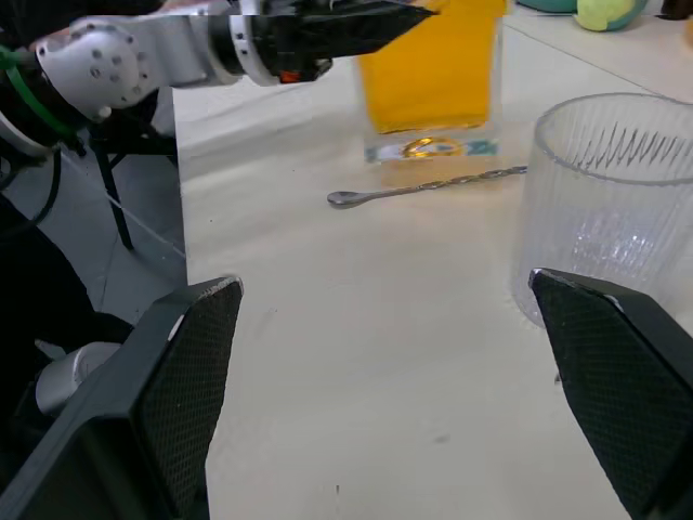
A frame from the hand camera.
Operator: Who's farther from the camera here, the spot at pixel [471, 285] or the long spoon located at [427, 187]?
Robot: It's the long spoon located at [427, 187].
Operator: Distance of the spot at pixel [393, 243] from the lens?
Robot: That's 268 mm.
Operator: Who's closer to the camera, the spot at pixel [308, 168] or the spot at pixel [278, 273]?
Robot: The closer one is the spot at pixel [278, 273].
